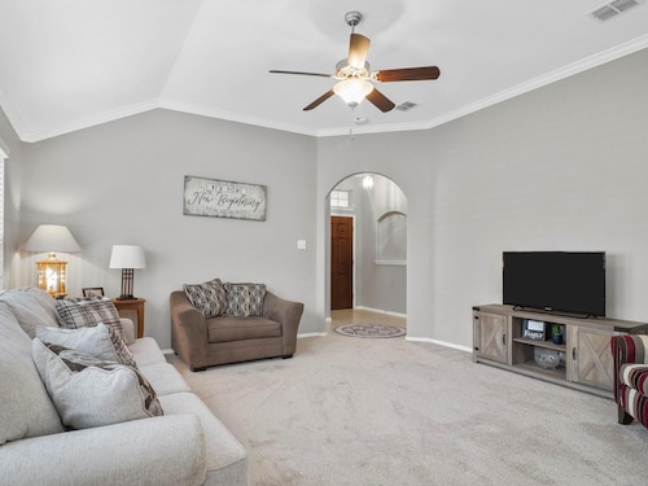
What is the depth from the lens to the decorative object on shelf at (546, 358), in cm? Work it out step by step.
Opposite edges: (533, 358), (561, 358)
Actual span parallel to the image plane ≈ 26.7 cm
Span in pixels = 561 − 533 = 28 px
Focal length ≈ 430 px
Distance from the camera = focal length × actual span ÷ span in pixels = 430 × 26.7 ÷ 28 = 410.0 cm
